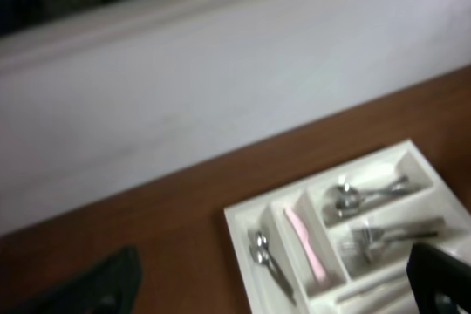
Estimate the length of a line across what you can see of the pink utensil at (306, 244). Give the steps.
Actual size ≈ 16.2 cm
Edge pixels: (290, 209), (324, 282)
Size in the image = √((324 - 290)² + (282 - 209)²) = 81 px
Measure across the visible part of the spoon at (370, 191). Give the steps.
Actual size ≈ 17.6 cm
Edge pixels: (335, 203), (408, 179)
Size in the image = √((408 - 335)² + (203 - 179)²) = 77 px
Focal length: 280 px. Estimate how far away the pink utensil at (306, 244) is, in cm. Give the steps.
Distance = focal length × actual size / size in the image = 280 × 16.2 / 81 = 56.0 cm
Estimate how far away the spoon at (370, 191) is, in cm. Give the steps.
Distance = focal length × actual size / size in the image = 280 × 17.6 / 77 = 64.0 cm
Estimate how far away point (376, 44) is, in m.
0.629
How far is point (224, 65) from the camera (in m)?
0.543
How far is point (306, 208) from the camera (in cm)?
59.7
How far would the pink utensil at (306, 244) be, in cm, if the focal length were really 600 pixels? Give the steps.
Distance = focal length × actual size / size in the image = 600 × 16.2 / 81 = 120.0 cm
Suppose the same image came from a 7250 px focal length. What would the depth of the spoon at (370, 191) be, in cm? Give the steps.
Distance = focal length × actual size / size in the image = 7250 × 17.6 / 77 = 1657.1 cm
